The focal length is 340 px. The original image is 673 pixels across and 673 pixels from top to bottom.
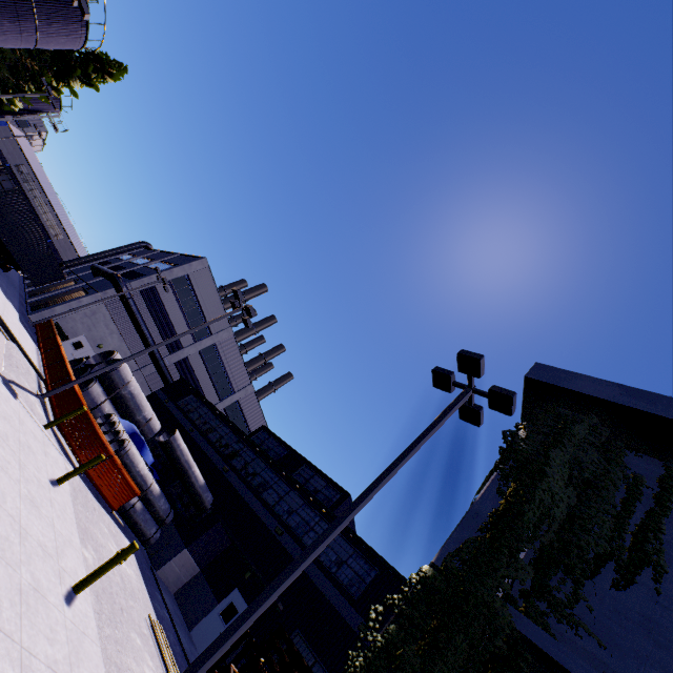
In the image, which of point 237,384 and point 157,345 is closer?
point 157,345

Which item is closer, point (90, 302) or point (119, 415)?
point (119, 415)

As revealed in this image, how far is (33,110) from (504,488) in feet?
187

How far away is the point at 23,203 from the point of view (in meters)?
23.1

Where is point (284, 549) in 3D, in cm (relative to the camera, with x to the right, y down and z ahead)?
(-250, 1022, 1616)

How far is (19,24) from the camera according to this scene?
21859 mm

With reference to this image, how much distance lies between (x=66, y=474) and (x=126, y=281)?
90.3ft

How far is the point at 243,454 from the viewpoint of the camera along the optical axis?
73.7 ft

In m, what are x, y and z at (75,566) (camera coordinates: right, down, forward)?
(-5.76, 5.06, 7.41)

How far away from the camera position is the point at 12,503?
6.32 m

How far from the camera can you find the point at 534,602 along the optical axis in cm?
536

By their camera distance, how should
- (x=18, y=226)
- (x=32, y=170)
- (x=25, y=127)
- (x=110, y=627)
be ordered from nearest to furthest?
(x=110, y=627) < (x=18, y=226) < (x=32, y=170) < (x=25, y=127)

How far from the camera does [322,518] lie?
56.9 feet

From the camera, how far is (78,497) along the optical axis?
37.1 feet

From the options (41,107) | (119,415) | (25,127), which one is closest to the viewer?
(119,415)

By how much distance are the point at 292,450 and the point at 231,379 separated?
679 inches

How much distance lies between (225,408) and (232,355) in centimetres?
655

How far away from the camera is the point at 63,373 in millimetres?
17172

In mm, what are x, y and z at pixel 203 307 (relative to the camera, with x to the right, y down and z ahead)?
(-14182, -3083, 35875)

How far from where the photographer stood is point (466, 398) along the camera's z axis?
9.52 metres

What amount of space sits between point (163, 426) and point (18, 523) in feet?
73.3

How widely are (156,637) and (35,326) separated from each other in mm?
26142

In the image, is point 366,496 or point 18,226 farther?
point 18,226
